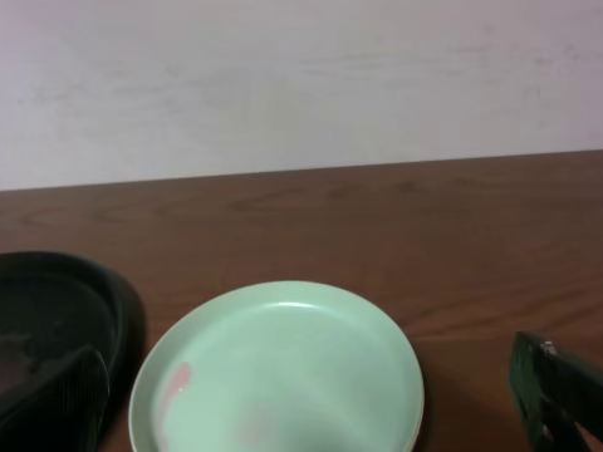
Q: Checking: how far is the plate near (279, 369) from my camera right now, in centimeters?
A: It's 29.8 centimeters away.
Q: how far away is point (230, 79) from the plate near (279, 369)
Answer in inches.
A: 16.4 inches or so.
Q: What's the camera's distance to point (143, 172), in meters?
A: Point (143, 172) sits about 0.648 meters away.
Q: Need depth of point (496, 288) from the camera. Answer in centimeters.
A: Looks like 36.2 centimeters.
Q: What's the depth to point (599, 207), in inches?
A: That's 18.1 inches.
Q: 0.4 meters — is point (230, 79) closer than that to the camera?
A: No.
